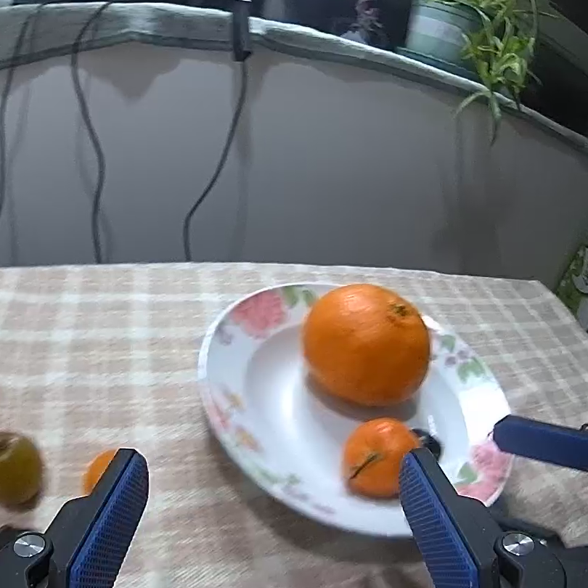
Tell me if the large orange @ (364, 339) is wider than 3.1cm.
Yes
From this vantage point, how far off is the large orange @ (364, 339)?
22.0cm
